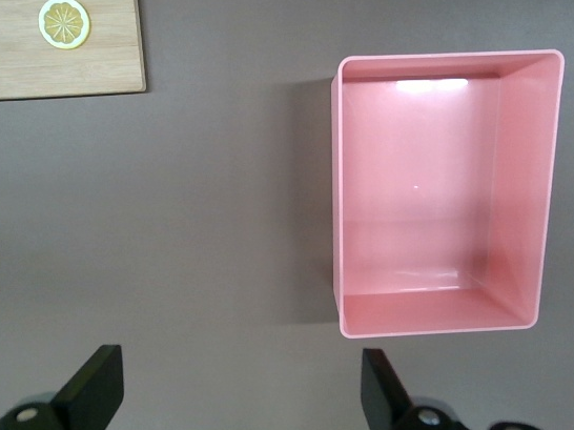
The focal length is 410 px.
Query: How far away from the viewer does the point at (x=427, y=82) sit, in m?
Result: 0.522 metres
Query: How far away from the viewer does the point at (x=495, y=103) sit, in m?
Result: 0.534 metres
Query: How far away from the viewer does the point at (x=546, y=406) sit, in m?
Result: 0.647 metres
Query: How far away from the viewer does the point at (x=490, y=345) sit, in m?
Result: 0.617 metres
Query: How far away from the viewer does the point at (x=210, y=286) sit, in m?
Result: 0.570 metres
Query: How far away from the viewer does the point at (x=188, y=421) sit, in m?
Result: 0.618 metres
